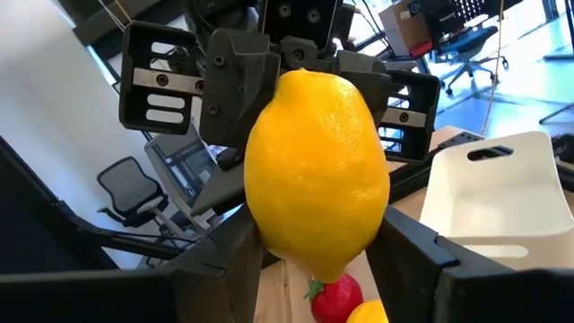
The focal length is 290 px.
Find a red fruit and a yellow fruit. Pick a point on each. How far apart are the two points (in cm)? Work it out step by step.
Red fruit: pixel (335, 297), depth ~ 34.0 cm
Yellow fruit: pixel (317, 184), depth ~ 7.8 cm
Gap in the image plane ~ 15.9 cm
Depth gap = 34.0 - 7.8 = 26.2 cm
Total distance = sqrt(gap in the image plane**2 + depth gap**2) = sqrt(15.9**2 + 26.2**2) = 30.6 cm
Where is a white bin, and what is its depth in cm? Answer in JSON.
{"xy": [495, 206], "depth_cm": 40.2}
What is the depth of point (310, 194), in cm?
7.8
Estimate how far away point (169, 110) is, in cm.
17.1
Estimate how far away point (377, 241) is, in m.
0.09
